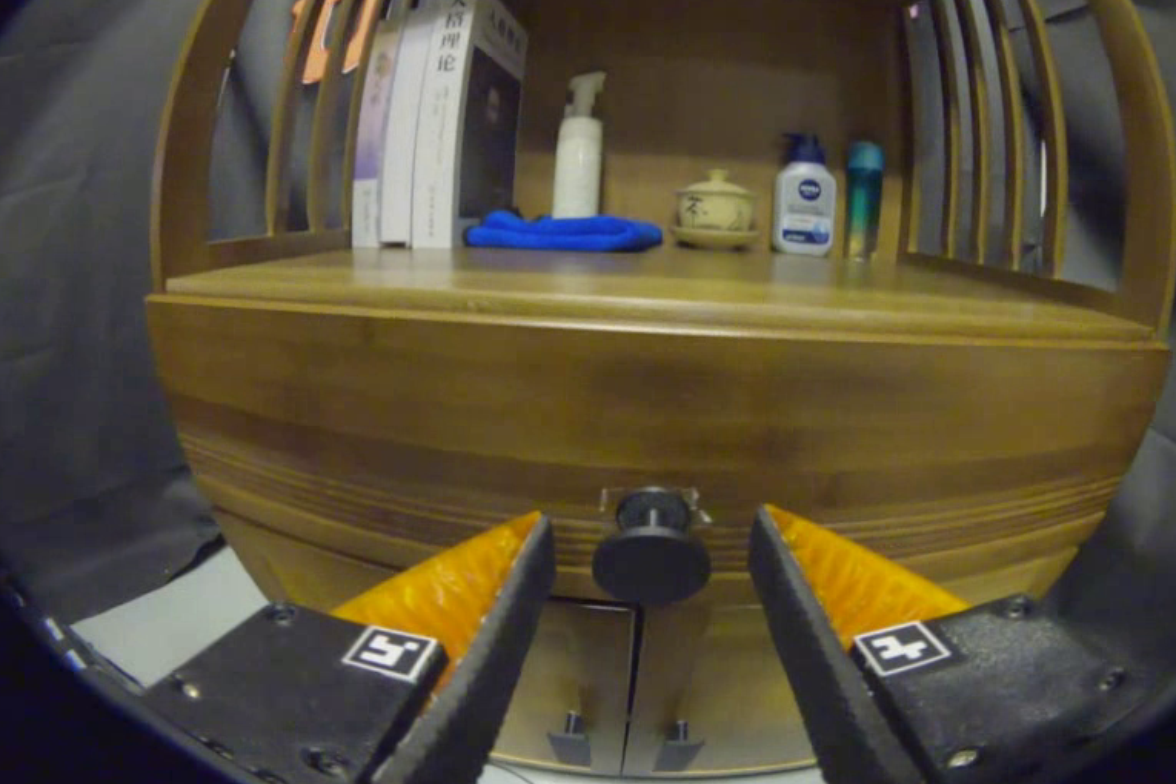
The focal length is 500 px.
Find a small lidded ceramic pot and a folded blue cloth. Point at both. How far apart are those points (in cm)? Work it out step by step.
Small lidded ceramic pot: pixel (715, 208), depth ≈ 44.7 cm
Folded blue cloth: pixel (563, 232), depth ≈ 39.1 cm
Gap in the image plane ≈ 13.6 cm
Depth gap = 44.7 - 39.1 = 5.6 cm
Straight-line distance = √(gap in the image plane² + depth gap²) = √(13.6² + 5.6²) = 14.7 cm
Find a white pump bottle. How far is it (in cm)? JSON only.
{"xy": [578, 154], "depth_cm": 46.4}
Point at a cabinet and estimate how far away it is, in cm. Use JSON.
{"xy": [271, 438], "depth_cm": 16.6}
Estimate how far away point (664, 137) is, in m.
0.521
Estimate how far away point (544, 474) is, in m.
0.162
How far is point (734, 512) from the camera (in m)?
0.163
